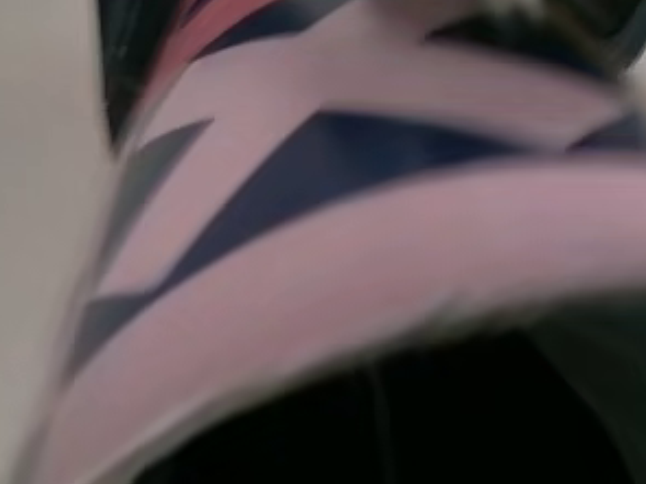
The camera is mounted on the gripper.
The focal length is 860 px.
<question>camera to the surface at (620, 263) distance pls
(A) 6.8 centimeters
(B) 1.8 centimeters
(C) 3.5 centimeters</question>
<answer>(A) 6.8 centimeters</answer>
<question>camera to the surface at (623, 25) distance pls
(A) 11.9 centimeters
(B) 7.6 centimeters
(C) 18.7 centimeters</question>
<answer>(A) 11.9 centimeters</answer>
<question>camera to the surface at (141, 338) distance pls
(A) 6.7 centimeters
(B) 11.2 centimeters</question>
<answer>(A) 6.7 centimeters</answer>
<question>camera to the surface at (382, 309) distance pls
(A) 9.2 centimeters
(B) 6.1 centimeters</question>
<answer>(B) 6.1 centimeters</answer>
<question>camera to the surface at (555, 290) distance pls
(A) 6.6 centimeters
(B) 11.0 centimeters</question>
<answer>(A) 6.6 centimeters</answer>
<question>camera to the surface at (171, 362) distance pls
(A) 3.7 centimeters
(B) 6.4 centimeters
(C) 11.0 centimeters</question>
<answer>(B) 6.4 centimeters</answer>
